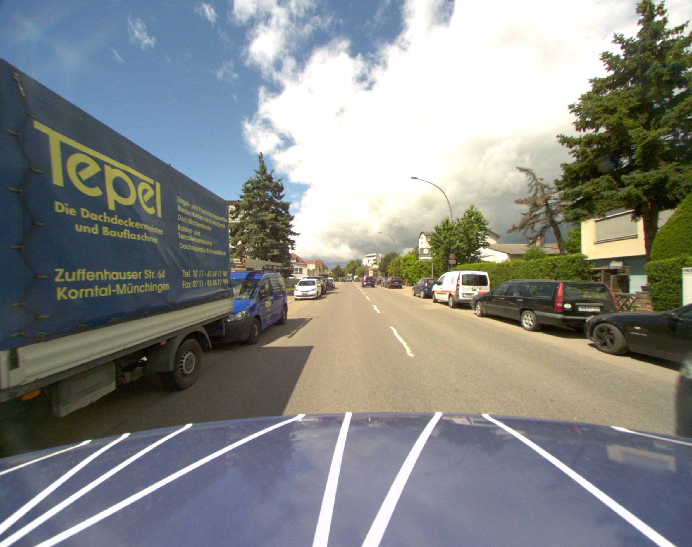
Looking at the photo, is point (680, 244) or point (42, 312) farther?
point (680, 244)

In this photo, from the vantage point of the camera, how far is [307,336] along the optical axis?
770 cm

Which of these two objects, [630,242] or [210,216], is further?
[630,242]

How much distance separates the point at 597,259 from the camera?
19.3m

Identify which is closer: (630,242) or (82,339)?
(82,339)

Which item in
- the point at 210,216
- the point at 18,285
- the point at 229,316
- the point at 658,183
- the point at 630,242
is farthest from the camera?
the point at 630,242

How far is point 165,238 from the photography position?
3.38 meters

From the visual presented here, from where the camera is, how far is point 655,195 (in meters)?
8.91

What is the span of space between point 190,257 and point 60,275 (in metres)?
1.84

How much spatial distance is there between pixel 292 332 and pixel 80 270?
245 inches

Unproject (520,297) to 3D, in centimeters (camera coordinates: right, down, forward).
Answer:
(543, 76, 817)

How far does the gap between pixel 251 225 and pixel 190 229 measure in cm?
1916

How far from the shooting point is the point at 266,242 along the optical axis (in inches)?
947

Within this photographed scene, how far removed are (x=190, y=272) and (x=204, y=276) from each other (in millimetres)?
382

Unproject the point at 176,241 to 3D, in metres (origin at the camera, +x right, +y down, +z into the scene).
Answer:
(-2.26, -0.43, 3.60)

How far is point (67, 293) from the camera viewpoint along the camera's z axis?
84.1 inches

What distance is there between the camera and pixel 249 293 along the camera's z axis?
802 centimetres

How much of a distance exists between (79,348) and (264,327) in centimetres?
492

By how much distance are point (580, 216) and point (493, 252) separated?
26.9 meters

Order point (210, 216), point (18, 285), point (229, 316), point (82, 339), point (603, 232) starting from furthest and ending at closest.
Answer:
point (603, 232), point (229, 316), point (210, 216), point (82, 339), point (18, 285)

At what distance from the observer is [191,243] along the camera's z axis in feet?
12.9

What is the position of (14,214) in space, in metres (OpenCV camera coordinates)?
(-2.23, -0.40, 1.84)

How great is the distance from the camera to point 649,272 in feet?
24.0
